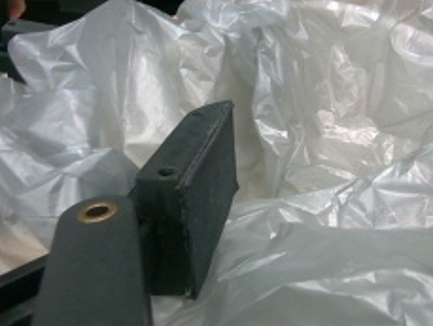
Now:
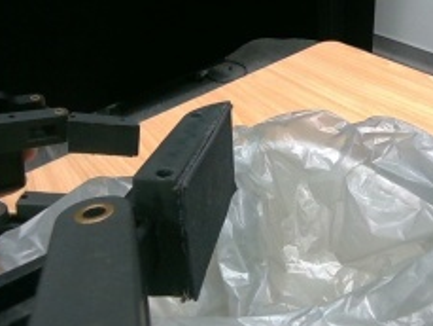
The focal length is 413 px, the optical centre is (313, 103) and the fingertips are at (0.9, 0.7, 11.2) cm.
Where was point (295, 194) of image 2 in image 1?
[329, 57]
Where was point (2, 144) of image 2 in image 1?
out of view
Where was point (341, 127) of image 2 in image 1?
out of view
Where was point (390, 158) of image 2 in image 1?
out of view
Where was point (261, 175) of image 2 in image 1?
[295, 33]
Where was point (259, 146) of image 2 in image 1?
[291, 1]
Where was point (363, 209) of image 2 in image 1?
[409, 67]
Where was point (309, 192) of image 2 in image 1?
[344, 54]
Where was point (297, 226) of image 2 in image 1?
[332, 91]
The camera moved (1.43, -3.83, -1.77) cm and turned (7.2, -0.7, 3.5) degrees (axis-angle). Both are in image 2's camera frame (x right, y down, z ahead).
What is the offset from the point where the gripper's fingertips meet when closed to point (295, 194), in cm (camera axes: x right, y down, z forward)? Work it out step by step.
Match in image 1: (329, 57)
Lens distortion: small
With the camera's turn undone = (329, 57) rotated by (-7.2, 0.7, -3.5) degrees = (333, 108)
Parallax in y = 108 − 194 = -86 px
Pixels from centre = 108 − 103 = 5 px
Depth = (focal length × move down − pixels from centre × move ahead) / parallax = (413 × (-3.83) − 5 × (-1.77)) / (-86) = (-1581.79 − (-8.85)) / (-86) = -1572.94 / (-86) = 18.3 cm
Right of the camera = (x − centre x) × depth / focal length = (295 − 313) × 18.3 / 413 = -0.8 cm
Down from the camera = (y − centre y) × depth / focal length = (194 − 103) × 18.3 / 413 = 4.0 cm
Offset = (right, down, depth) − fingertips = (-0.8, 4.0, 18.3) − (0.9, 0.7, 11.2) = (-1.7, 3.3, 7.1) cm
Between the fingers? no
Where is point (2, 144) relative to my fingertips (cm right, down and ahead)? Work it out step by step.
Match in image 1: out of view, so can't triangulate
Estimated depth ≈ 21.8 cm
Right of the camera ≈ -16.6 cm
Down from the camera ≈ 2.2 cm
Offset = (right, down, depth) − fingertips = (-16.6, 2.2, 21.8) − (0.9, 0.7, 11.2) = (-17.5, 1.5, 10.6) cm
Between the fingers? no
